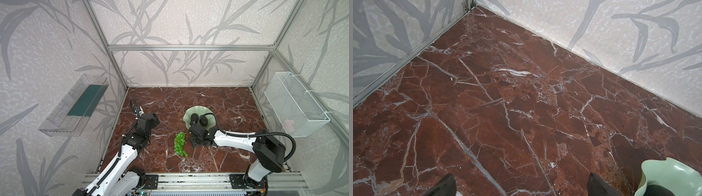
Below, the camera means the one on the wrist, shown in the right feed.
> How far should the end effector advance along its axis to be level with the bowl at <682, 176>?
Approx. 13 cm
